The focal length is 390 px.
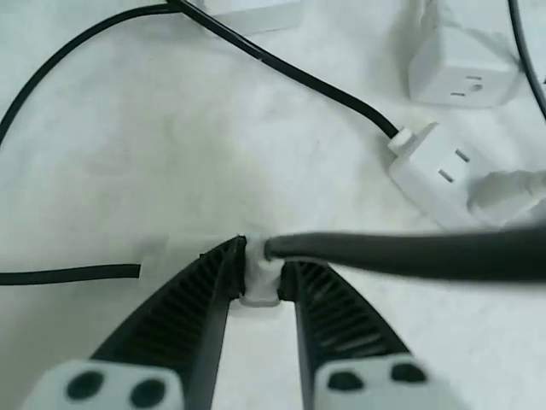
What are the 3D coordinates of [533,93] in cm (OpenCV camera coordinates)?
(11.0, -4.4, 16.0)

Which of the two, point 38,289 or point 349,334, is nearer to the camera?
point 349,334

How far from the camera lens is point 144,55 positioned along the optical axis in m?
0.176

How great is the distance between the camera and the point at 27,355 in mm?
149

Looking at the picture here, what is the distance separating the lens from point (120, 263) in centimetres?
15.8

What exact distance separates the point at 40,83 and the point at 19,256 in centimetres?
7.5

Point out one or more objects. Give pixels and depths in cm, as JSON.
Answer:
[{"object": "socket", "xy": [435, 171], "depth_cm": 15.7}, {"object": "bench", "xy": [171, 154], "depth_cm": 16.9}, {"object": "white plug", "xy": [258, 286], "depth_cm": 12.6}]

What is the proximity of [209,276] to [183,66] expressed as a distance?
4.20 inches

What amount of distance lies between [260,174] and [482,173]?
91 mm

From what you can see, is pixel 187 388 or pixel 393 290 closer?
pixel 187 388

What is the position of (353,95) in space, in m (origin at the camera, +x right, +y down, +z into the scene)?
(0.040, -0.049, 0.180)

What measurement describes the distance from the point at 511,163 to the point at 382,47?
8.1cm

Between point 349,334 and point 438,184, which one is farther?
point 438,184

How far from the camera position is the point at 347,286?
109mm

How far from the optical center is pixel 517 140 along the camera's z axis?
0.182 meters

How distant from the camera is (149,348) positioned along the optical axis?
84mm

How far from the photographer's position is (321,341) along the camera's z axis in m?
0.089

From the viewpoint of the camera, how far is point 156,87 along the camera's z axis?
0.571ft
